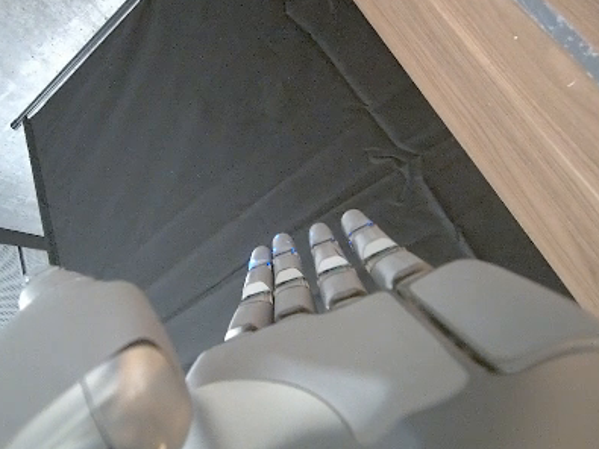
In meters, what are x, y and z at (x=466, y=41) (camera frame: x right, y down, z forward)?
(0.183, -0.190, 0.430)

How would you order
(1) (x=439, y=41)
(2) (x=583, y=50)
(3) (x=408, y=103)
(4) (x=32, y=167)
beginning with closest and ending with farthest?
(2) (x=583, y=50) → (1) (x=439, y=41) → (3) (x=408, y=103) → (4) (x=32, y=167)

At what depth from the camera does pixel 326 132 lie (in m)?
0.630

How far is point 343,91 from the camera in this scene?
2.101ft

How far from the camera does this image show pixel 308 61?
675 millimetres

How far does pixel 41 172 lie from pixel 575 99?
106.4cm

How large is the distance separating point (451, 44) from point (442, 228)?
22.9 centimetres

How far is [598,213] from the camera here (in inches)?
15.27

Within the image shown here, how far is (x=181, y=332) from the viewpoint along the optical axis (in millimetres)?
607

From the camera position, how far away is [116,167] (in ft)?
2.472

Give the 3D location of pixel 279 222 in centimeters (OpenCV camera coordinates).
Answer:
(-4.0, -0.3, 61.2)

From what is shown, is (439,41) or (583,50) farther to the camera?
(439,41)

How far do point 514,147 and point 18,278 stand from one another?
181.0 centimetres

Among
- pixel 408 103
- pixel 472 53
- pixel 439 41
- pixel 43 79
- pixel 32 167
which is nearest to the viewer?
pixel 472 53

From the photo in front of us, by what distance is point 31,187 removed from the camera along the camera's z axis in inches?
48.75

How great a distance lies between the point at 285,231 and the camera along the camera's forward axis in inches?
23.82

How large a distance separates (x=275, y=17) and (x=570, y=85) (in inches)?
22.02

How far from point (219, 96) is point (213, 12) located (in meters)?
0.210

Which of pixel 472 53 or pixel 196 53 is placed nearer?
pixel 472 53

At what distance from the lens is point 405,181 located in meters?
0.579

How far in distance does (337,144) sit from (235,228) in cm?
22.9

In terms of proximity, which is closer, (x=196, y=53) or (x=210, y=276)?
(x=210, y=276)

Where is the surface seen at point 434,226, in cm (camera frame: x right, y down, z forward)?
(19.6, 0.4, 55.5)
